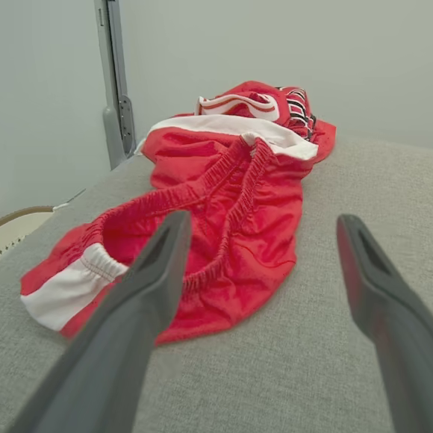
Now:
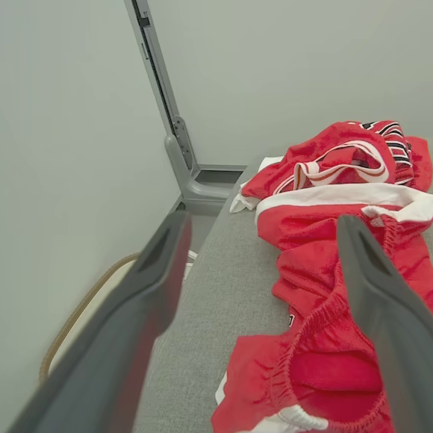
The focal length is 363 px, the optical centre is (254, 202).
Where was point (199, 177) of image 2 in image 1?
hidden
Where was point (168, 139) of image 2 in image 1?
[107, 110]
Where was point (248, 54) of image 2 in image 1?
[204, 48]
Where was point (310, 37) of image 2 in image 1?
[263, 43]
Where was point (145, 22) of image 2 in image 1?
out of view
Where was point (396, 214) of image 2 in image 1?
[273, 146]
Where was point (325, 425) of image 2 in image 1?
[124, 269]
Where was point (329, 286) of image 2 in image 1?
[189, 190]
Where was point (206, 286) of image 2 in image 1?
[82, 202]
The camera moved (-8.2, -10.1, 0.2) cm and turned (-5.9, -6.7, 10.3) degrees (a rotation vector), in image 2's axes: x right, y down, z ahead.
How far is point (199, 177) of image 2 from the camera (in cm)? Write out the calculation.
Match in image 1: hidden, so can't triangulate
Depth ~ 112.7 cm
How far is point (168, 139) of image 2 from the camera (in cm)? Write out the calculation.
Match in image 1: (107, 110)
Lens distortion: small
Without the rotation = (107, 110) rotated by (5.9, 6.7, -10.3) degrees = (134, 98)
Shift in y = 98 - 139 = -41 px
Pixels from centre = 98 - 202 = -104 px
Depth = (focal length * move down - pixels from centre * move ahead) / shift = (363 * (-10.1) - (-104) * 0.2) / (-41) = (-3666.3 - (-20.8)) / (-41) = -3645.5 / (-41) = 88.9 cm
